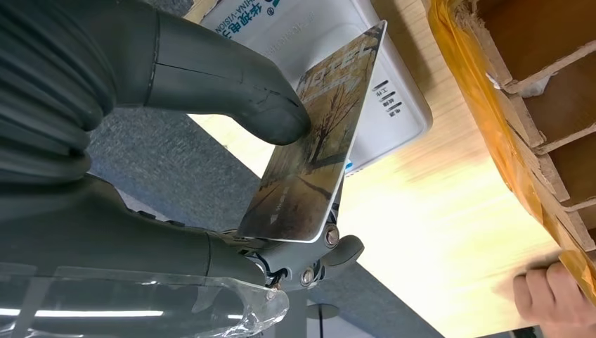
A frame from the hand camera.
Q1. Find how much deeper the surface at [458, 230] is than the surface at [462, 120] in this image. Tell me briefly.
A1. Depth difference is 8.8 centimeters.

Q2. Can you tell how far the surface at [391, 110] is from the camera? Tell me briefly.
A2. Somewhere near 16.7 centimeters.

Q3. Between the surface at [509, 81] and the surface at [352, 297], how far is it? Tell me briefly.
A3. That's roughly 227.0 centimeters.

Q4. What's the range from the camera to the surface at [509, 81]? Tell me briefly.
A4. 10.1 centimeters or so.

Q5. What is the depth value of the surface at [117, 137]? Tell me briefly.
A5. It's about 114.5 centimeters away.

